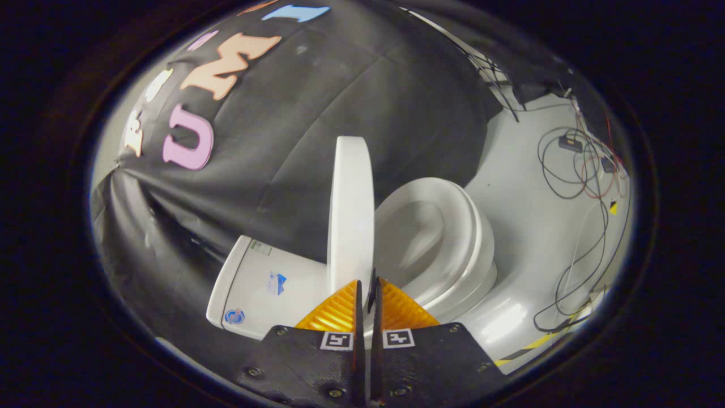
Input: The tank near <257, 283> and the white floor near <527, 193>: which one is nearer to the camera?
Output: tank
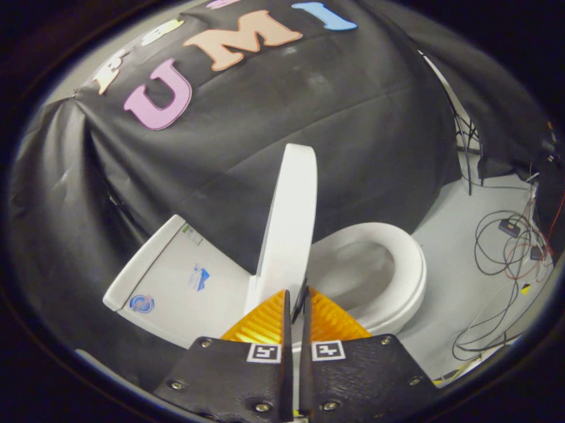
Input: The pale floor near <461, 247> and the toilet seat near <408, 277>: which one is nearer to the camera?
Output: toilet seat
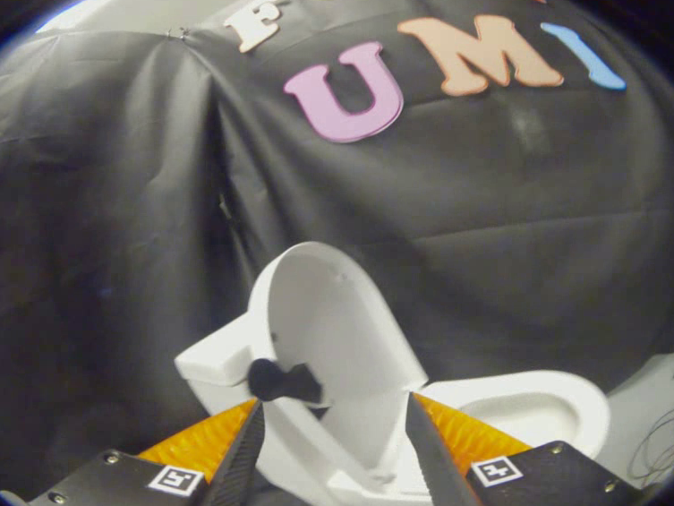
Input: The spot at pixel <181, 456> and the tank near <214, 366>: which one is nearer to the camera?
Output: spot at pixel <181, 456>
